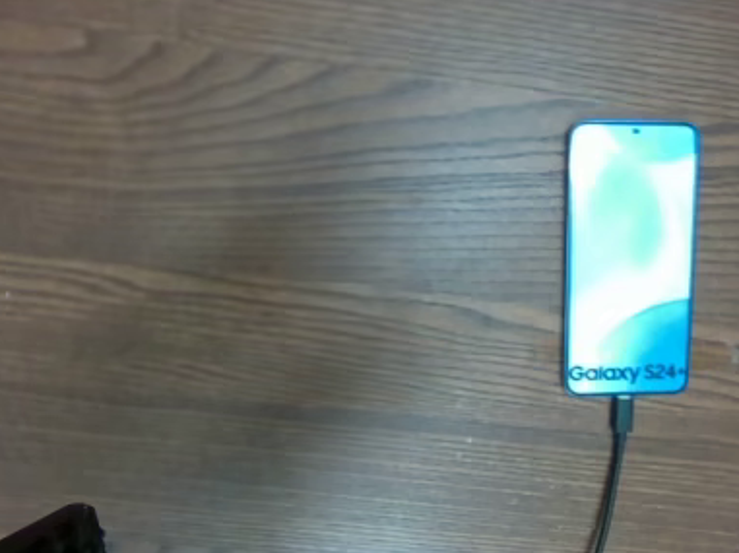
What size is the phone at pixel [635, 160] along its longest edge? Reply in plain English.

Looks like 15.6 cm.

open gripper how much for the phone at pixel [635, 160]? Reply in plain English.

About 7.5 cm, judging by the image.

